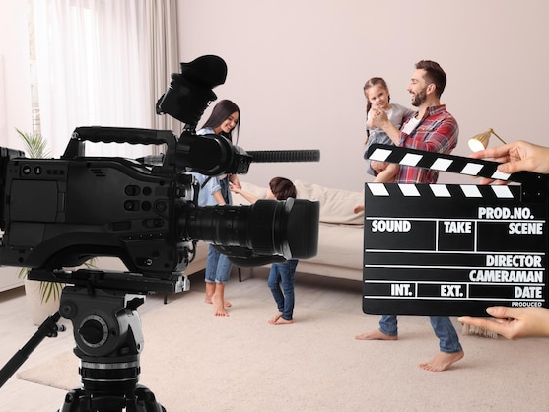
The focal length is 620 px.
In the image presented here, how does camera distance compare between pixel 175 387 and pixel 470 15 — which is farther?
pixel 470 15

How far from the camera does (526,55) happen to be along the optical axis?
4864 mm

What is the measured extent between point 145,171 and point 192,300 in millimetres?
2962

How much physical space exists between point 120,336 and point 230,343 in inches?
84.2

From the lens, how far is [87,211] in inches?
47.1

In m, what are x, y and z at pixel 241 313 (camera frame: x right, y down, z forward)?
(-0.20, 0.67, 3.84)

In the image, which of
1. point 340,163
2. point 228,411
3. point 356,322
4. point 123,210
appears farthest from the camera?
point 340,163

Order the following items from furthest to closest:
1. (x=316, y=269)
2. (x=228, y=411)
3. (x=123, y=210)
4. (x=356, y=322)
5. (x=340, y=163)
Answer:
(x=340, y=163), (x=316, y=269), (x=356, y=322), (x=228, y=411), (x=123, y=210)

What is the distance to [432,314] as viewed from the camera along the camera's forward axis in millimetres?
1410

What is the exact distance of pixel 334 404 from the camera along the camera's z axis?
256 centimetres

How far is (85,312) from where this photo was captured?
48.0 inches

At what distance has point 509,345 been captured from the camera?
330cm

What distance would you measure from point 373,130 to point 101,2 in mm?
2931

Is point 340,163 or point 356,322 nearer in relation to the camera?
point 356,322

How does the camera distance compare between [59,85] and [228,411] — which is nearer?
[228,411]

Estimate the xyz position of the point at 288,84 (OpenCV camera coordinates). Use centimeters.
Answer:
(13, -112, 569)

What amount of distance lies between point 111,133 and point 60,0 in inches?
157

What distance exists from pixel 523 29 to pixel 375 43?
120cm

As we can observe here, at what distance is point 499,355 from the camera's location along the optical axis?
10.3 ft

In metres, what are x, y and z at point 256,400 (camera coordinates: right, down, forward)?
(-0.07, 0.82, 2.59)

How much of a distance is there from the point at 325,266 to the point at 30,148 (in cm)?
208

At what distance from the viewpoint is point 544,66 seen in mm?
4819

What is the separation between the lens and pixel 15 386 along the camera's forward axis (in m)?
2.73
